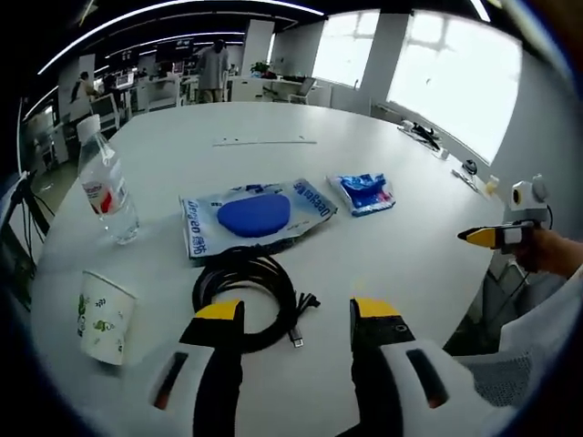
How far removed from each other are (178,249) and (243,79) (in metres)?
3.178

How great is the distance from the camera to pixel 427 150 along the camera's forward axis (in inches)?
37.81

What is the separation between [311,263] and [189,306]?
0.154 m

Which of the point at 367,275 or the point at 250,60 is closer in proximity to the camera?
the point at 367,275

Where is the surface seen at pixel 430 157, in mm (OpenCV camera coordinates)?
(727, -321, 831)

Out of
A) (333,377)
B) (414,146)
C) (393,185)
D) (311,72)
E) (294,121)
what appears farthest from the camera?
(311,72)

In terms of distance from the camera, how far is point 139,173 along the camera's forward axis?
303mm

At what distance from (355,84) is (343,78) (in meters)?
0.466

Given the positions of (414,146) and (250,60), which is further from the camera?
(250,60)

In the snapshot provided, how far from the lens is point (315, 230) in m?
0.280

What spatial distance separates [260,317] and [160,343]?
11.5cm

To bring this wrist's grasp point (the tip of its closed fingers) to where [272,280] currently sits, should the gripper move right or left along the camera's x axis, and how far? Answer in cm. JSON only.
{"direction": "left", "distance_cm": 2.4}

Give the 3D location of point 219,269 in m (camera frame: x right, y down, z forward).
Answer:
(-0.086, 0.059, 0.194)

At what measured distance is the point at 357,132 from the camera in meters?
0.752

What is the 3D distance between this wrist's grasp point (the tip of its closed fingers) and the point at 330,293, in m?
0.103

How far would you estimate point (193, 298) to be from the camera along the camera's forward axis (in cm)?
16.5

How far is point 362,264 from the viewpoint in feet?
0.820

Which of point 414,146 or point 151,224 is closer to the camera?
point 151,224

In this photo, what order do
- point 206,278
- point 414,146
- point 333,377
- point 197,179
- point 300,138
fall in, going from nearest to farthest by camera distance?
point 333,377, point 206,278, point 197,179, point 300,138, point 414,146

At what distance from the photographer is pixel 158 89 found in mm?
1506

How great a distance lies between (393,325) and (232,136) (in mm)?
546

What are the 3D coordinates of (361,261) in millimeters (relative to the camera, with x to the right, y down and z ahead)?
(89, 63, 252)

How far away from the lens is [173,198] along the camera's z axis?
0.271 meters

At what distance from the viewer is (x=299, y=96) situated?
2.665 metres

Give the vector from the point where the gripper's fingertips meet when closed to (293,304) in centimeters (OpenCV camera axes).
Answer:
(-0.1, 3.8, 5.6)

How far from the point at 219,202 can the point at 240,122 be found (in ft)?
1.462

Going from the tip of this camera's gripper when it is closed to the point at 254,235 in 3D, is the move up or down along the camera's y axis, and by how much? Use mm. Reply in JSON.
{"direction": "up", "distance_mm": 27}
